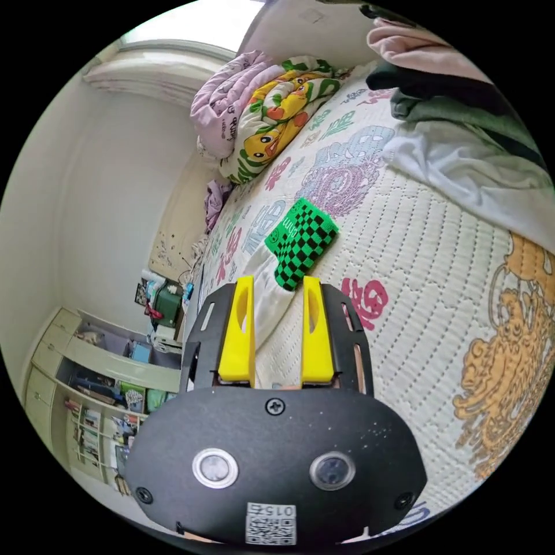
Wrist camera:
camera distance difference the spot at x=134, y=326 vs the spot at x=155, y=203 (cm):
56
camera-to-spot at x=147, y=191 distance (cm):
169
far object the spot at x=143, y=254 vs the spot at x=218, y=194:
spot at x=143, y=254
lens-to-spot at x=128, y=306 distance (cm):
223
